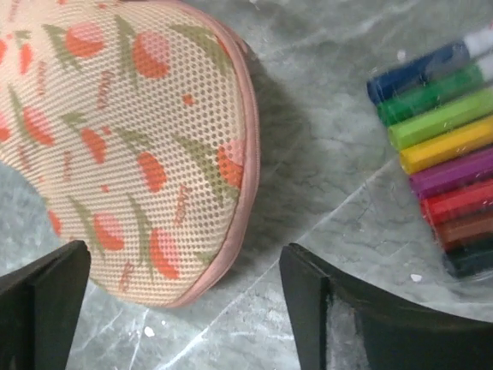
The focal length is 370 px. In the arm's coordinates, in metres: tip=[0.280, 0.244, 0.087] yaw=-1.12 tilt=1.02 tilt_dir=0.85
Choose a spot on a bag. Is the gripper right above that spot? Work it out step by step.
Bag: pixel (102, 86)
Going straight down, the gripper lands at: (222, 245)
Offset right in the picture ~ -0.065 m
Offset up in the picture ~ 0.084 m
Picture right, in the arm's axes = (cos(yaw), sin(yaw)) = (cos(-1.12), sin(-1.12)) = (0.436, -0.900)
Picture up, in the arm's axes = (-sin(yaw), cos(yaw)) = (0.900, 0.436)
Move = offset right * picture right + offset up * picture up = -0.065 * (0.436, -0.900) + 0.084 * (0.900, 0.436) = (0.047, 0.095) m
New position = tip + move = (0.280, 0.244) + (0.047, 0.095) = (0.327, 0.339) m
Distance to move = sqrt(0.047**2 + 0.095**2) = 0.106 m
Lined up (within 0.02 m)? 0.106 >= 0.02, so no
